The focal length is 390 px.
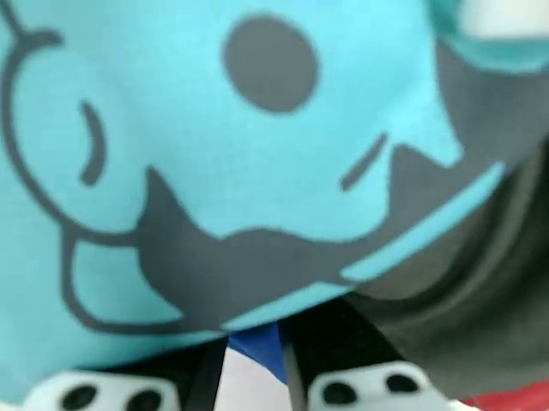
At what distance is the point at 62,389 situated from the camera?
0.07m

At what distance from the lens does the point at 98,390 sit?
7.2 cm

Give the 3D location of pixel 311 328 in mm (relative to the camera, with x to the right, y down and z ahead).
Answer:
(9, 30, 94)

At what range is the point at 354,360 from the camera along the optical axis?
8.3 centimetres

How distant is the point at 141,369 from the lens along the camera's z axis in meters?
0.08

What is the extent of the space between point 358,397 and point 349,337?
0.02 metres

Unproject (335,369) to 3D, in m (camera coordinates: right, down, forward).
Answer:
(0.013, 0.034, 0.081)

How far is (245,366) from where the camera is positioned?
0.517 ft

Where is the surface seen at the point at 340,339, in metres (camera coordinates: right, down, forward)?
(0.015, 0.031, 0.090)

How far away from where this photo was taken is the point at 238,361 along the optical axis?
0.16 metres

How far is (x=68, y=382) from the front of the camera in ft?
0.24

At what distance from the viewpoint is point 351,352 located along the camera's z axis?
86mm

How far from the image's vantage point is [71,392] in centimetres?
7.1
